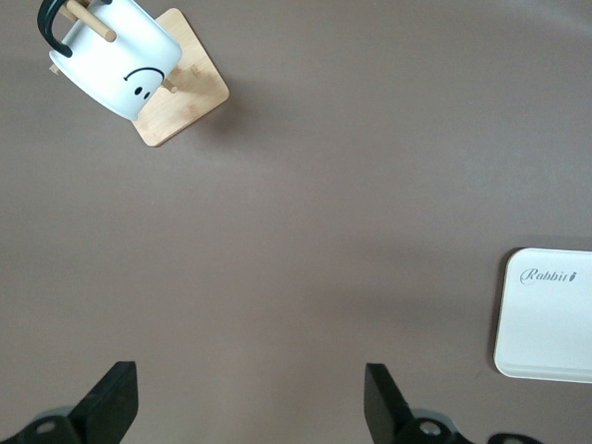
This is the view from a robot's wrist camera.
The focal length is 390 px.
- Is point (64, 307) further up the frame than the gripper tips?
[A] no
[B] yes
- [B] yes
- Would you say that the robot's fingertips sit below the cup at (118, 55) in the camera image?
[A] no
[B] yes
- [B] yes
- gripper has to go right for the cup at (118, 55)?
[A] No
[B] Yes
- [A] No
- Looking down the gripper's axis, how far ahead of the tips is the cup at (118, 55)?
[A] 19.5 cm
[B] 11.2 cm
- [A] 19.5 cm
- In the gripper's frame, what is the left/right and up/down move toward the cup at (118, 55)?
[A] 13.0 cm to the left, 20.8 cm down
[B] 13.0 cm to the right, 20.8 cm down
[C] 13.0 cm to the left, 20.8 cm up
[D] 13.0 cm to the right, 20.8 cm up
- [C] 13.0 cm to the left, 20.8 cm up
